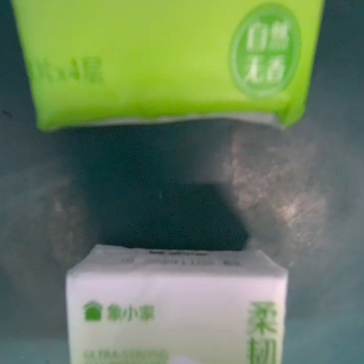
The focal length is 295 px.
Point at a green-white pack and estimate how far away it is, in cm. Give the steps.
Position in the image: (177, 358)
Edge pixels: (70, 355), (281, 355)
Apparent size = 281 - 70 = 211 px
Real size ~ 4.8 cm
Depth = focal length * real size / apparent size = 295 * 4.8 / 211 = 6.7 cm
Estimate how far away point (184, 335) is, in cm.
6.6
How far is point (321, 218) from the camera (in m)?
0.095
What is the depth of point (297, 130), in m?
0.082
